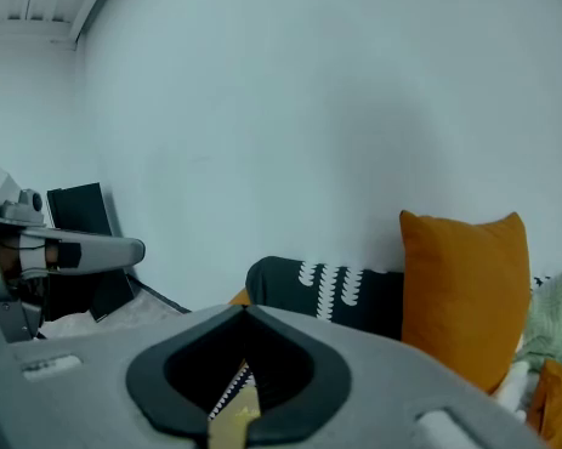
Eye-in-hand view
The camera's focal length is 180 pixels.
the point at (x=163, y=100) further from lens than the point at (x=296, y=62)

Yes

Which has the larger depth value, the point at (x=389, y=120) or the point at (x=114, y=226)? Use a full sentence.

Between the point at (x=389, y=120) and the point at (x=114, y=226), the one lying at greater depth is the point at (x=114, y=226).

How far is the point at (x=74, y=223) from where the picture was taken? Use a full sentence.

The z-distance from the camera to the point at (x=74, y=223) is 83.4 cm.

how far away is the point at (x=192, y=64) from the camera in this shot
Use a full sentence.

The picture puts the point at (x=192, y=64) at a depth of 48.9 cm.

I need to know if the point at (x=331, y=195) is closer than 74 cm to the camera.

Yes

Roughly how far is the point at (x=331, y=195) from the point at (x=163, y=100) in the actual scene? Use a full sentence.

Going straight from the point at (x=331, y=195) to the point at (x=163, y=100) covers 77.8 cm.

